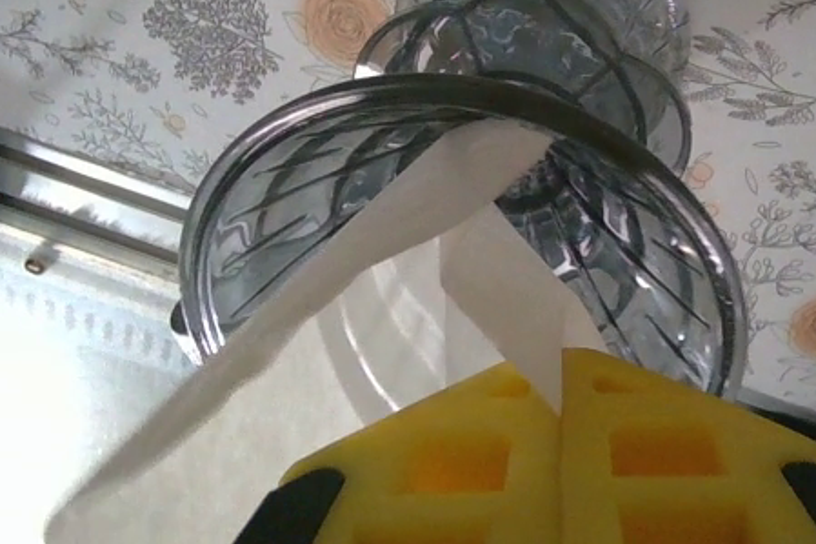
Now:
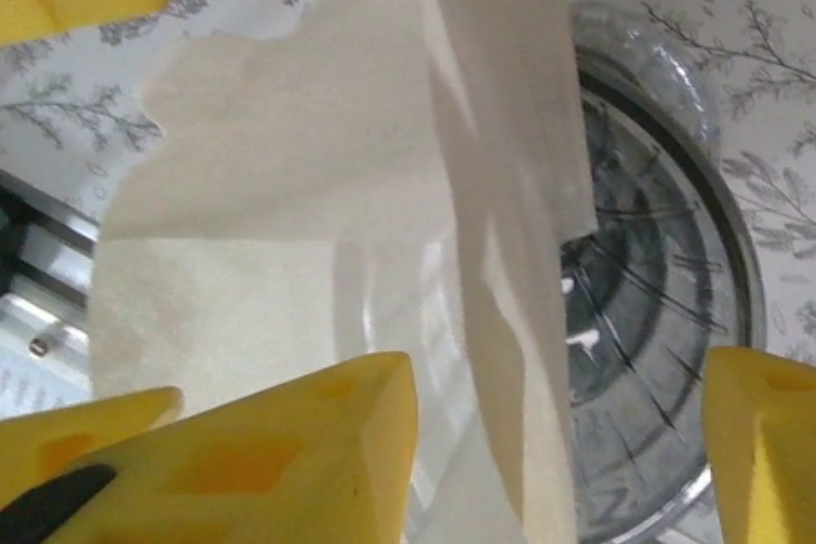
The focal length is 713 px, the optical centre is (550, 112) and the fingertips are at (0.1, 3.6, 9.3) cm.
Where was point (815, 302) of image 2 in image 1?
[786, 164]
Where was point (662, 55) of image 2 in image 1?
out of view
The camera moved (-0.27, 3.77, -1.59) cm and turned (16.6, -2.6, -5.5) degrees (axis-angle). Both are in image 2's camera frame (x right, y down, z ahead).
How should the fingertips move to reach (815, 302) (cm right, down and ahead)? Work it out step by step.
Same point in image 1: (786, 164)
Lens distortion: small
With the camera's turn undone = (786, 164) rotated by (-16.6, 2.6, 5.5) degrees = (824, 412)
Disparity in y = 412 − 302 = 110 px
Pixels from centre = 412 − 112 = 300 px
Depth = (focal length × move down − pixels from centre × move ahead) ÷ disparity = (713 × 3.77 − 300 × (-1.59)) ÷ 110 = (2688.01 − (-477)) ÷ 110 = 3165.01 ÷ 110 = 28.8 cm
Right of the camera ≈ 10.8 cm
Down from the camera ≈ 7.8 cm
From the fingertips = (right, down, depth) − fingertips = (10.8, 7.8, 28.8) − (0.1, 3.6, 9.3) = (10.7, 4.2, 19.5) cm
Between the fingers? no
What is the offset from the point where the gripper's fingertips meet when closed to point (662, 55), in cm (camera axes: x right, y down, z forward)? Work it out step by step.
Same point in image 1: out of view, so can't triangulate
Estimated depth ≈ 28.7 cm
Right of the camera = (x − centre x) × depth ÷ focal length = (662 − 550) × 28.7 ÷ 713 = 4.5 cm
Down from the camera = (y − centre y) × depth ÷ focal length = (55 − 112) × 28.7 ÷ 713 = -2.3 cm
From the fingertips = (right, down, depth) − fingertips = (4.5, -2.3, 28.7) − (0.1, 3.6, 9.3) = (4.4, -5.9, 19.4) cm
Between the fingers? no
